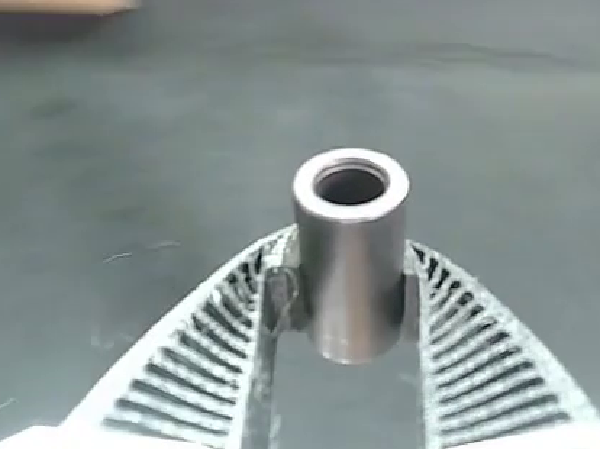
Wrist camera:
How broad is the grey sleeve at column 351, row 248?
1.9cm
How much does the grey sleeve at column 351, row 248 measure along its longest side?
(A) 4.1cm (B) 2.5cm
A
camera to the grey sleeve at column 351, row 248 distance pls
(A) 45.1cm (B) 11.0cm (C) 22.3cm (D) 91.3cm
B
